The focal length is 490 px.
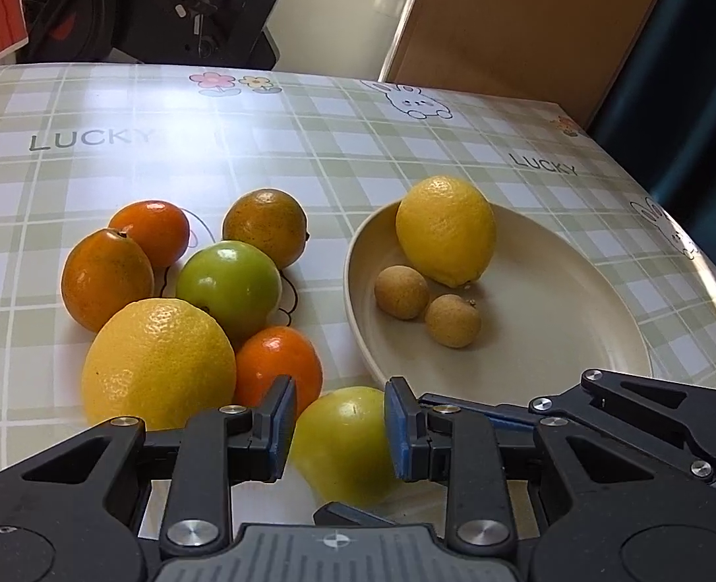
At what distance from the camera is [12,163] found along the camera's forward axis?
251 mm

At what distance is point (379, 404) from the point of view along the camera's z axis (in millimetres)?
169

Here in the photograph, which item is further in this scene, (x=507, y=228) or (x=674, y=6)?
(x=674, y=6)

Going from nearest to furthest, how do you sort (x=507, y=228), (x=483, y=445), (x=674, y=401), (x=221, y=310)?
1. (x=483, y=445)
2. (x=674, y=401)
3. (x=221, y=310)
4. (x=507, y=228)

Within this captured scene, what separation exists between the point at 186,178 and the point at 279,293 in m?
0.127

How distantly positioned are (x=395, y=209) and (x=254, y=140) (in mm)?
128

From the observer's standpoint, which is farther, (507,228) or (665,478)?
(507,228)

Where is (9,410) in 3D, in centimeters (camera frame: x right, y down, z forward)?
(-14.2, 5.1, 16.1)

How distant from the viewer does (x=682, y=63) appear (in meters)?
0.513

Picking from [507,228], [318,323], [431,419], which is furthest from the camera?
[507,228]

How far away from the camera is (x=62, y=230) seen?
0.231m

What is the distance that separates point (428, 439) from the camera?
106 mm

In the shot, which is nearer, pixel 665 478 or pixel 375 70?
pixel 665 478

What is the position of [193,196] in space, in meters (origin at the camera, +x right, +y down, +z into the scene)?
(-0.098, -0.056, 0.280)

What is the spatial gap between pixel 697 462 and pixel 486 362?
141mm

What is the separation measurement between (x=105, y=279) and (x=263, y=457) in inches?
4.70

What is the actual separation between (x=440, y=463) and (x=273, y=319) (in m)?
0.150

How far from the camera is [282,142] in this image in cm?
34.7

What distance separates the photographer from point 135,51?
986 mm

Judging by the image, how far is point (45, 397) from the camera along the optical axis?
17.2 centimetres

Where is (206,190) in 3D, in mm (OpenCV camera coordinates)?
(-93, -61, 288)

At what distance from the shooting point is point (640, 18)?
52.8cm

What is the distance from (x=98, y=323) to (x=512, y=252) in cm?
25.4
